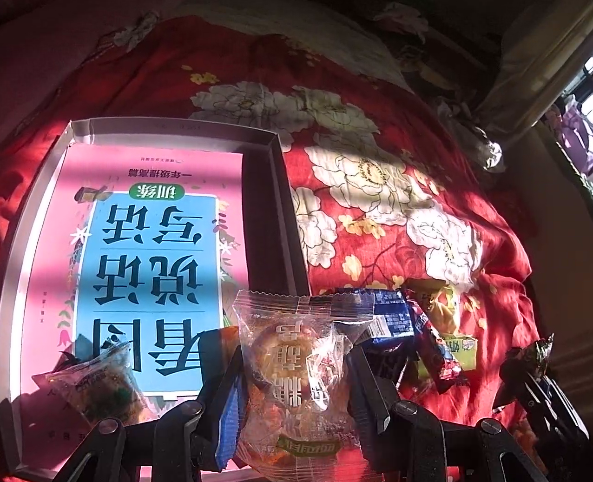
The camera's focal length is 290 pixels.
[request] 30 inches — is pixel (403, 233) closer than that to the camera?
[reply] Yes.
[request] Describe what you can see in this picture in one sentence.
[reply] A black gripper holds a clear-wrapped snack above a red flowered cloth, with a shallow tray holding a pink and blue Chinese book on the left and more colourful wrapped packets on the right.
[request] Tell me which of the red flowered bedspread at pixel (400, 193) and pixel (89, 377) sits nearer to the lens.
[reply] Pixel (89, 377).
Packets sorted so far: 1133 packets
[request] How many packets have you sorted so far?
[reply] I have sorted 1133 packets so far.
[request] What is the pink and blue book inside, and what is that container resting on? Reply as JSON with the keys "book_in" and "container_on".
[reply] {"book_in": "shallow tray", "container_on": "red flowered cloth"}
